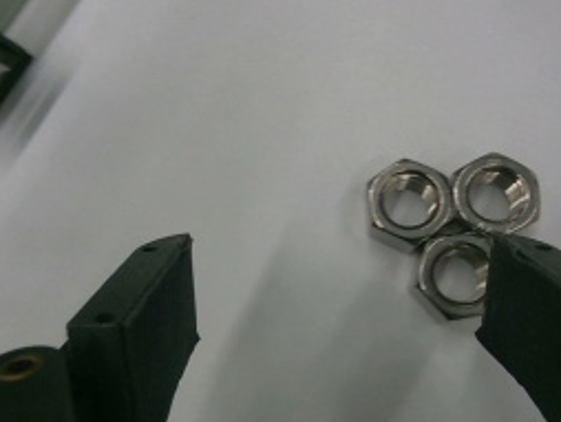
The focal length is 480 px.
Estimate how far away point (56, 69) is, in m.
0.153
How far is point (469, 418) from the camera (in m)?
0.120
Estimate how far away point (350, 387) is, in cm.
12.4
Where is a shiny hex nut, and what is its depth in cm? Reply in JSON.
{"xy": [407, 175], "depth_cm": 12.7}
